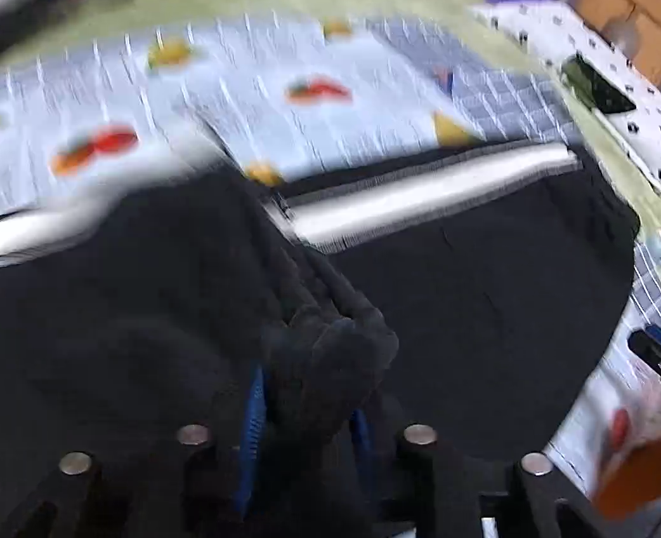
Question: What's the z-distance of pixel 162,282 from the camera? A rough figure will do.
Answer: approximately 21 centimetres

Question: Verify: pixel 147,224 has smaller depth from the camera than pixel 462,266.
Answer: yep

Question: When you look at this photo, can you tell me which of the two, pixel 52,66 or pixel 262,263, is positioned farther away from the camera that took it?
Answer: pixel 52,66

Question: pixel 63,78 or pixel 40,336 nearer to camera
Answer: pixel 40,336

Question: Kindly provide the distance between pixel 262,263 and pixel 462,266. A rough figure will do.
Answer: approximately 16 centimetres

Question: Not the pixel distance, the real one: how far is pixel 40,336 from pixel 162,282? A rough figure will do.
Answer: approximately 8 centimetres

